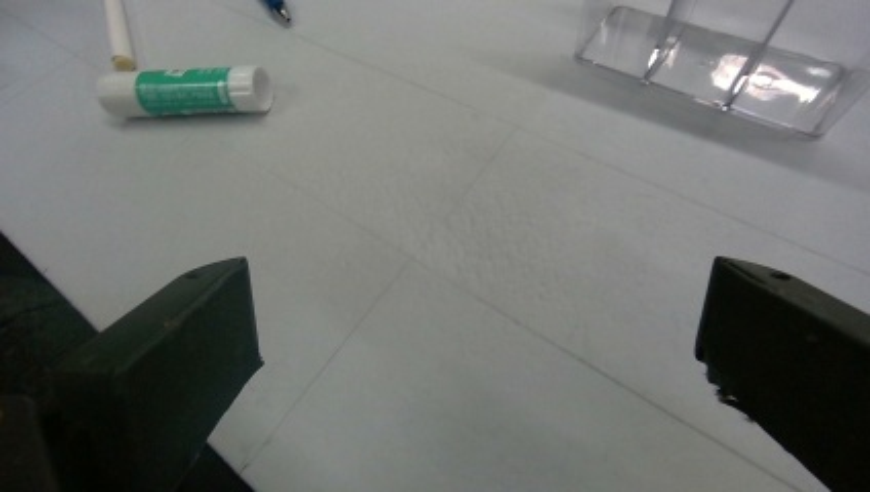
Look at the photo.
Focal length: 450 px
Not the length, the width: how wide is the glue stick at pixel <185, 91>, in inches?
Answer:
1.0 inches
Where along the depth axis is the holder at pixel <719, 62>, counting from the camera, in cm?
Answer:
24.1 centimeters
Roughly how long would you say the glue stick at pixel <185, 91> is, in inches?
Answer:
3.9 inches
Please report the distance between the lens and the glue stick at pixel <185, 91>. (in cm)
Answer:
24.7 centimeters
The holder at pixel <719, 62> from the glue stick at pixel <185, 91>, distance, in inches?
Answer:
11.6 inches
